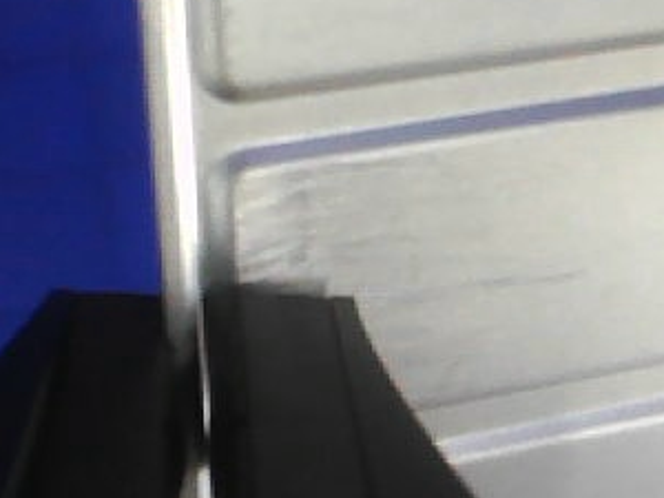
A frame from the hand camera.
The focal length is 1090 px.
Tell me the distance between the camera and the spot at pixel x=523, y=401. Answer in centimeters.
15.8 cm
Give me the depth of the spot at pixel x=3, y=494. Answer in centimeters.
7.7 cm
How far into the scene is the silver tray seen at x=565, y=158, counting from the camera, in centimeters?
15.2 cm
The spot at pixel x=178, y=202 nearer to the lens than the spot at pixel x=649, y=173?
yes
Estimate the camera's range to the spot at pixel x=620, y=105. Answer in centimeters.
15.3 cm
